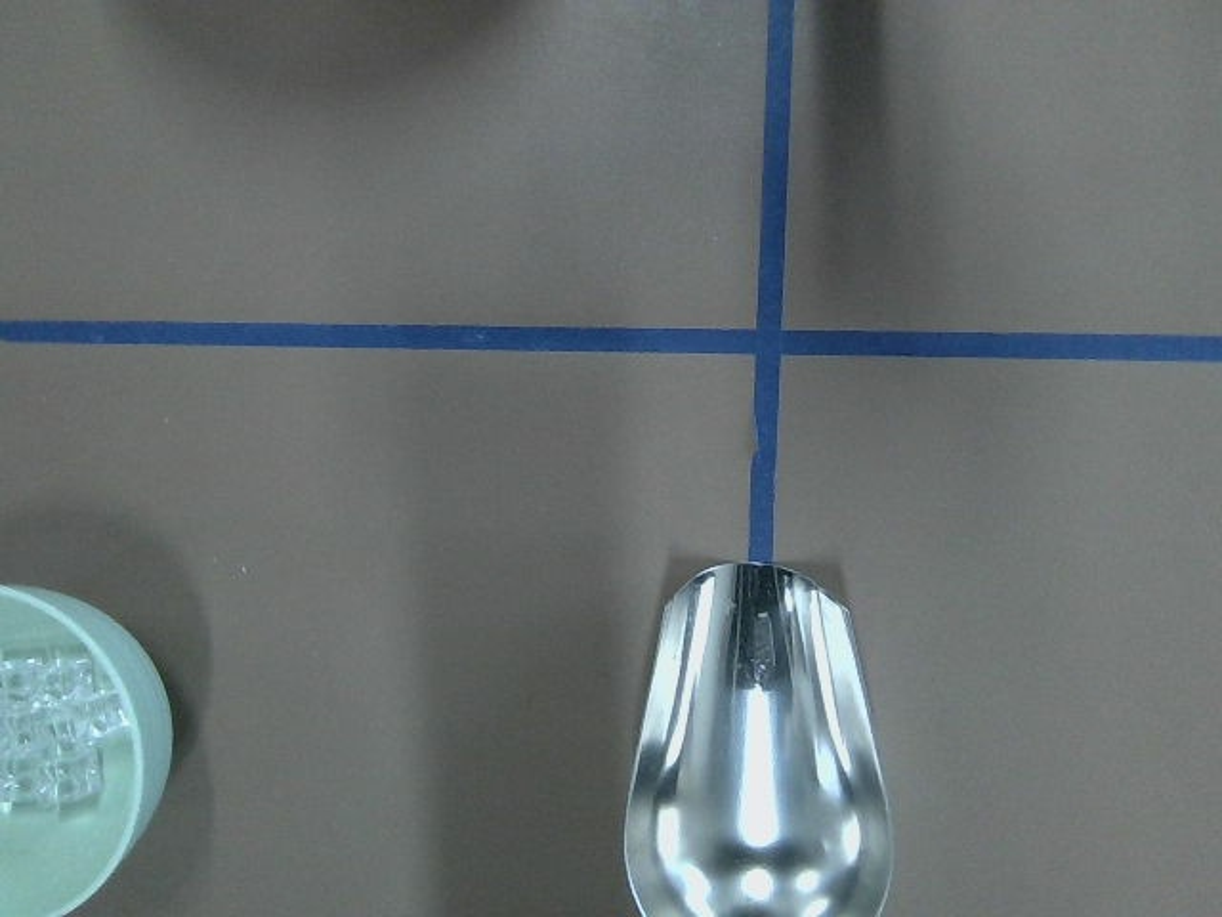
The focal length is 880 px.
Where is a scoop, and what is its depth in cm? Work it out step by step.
Location: (757, 797)
Endpoints: (640, 740), (873, 740)
Apparent size = 873 - 640 = 233 px
Physical size ≈ 8.9 cm
Depth = focal length * physical size / apparent size = 880 * 8.9 / 233 = 33.6 cm
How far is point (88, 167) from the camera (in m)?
0.385
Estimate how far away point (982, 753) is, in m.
0.352
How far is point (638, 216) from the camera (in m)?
0.360
